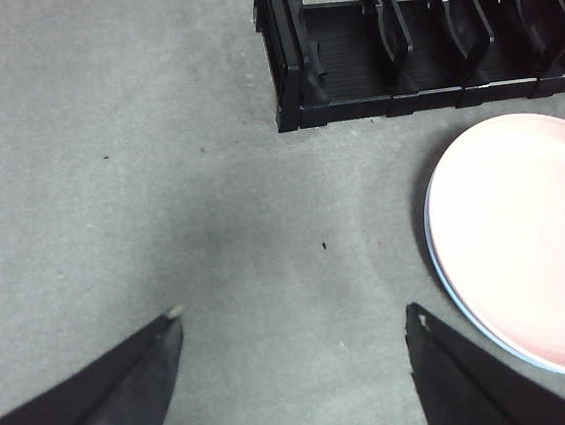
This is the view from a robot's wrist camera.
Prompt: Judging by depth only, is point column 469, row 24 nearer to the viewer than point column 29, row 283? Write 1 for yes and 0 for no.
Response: 0

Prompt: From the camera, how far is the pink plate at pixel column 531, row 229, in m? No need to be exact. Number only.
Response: 0.36

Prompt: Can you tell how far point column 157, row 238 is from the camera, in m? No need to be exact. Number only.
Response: 0.34

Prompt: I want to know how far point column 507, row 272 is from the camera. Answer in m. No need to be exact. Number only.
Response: 0.34

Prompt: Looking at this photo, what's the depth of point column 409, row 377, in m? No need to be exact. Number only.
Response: 0.31

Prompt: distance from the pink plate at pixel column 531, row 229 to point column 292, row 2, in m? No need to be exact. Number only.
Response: 0.25

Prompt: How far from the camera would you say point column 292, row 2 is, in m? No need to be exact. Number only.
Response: 0.33

